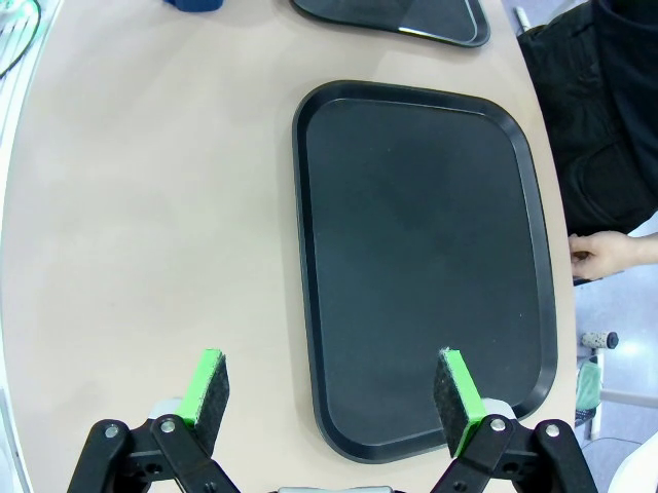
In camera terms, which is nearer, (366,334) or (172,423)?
(172,423)

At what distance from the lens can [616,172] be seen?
0.371 meters

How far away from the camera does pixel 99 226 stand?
0.268 meters

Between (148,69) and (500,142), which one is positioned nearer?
(148,69)

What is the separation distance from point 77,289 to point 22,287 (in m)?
0.062

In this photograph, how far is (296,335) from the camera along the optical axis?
295 millimetres

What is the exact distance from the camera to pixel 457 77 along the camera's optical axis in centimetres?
37.7

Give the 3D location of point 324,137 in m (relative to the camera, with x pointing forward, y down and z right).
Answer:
(0.323, -0.106, -0.007)

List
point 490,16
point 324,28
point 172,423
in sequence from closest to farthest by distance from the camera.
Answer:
point 172,423
point 324,28
point 490,16

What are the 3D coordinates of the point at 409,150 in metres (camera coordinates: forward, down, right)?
(0.342, -0.100, 0.075)

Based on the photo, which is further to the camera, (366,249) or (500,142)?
(500,142)

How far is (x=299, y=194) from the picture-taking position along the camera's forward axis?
0.299 m

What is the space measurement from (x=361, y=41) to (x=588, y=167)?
0.335 meters

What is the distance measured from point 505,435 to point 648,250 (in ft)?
1.586

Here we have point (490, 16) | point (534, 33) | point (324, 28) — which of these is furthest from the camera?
point (534, 33)

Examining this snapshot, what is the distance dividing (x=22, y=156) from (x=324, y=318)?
32.6 cm

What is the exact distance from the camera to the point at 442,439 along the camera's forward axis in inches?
11.81

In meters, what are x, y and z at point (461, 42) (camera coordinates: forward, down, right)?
(0.378, -0.256, 0.156)

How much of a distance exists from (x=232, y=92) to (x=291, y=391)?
26.9 centimetres

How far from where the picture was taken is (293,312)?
297 millimetres

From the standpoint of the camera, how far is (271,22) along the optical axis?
0.332m

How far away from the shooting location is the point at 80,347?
9.84 inches

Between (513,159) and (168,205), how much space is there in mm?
358
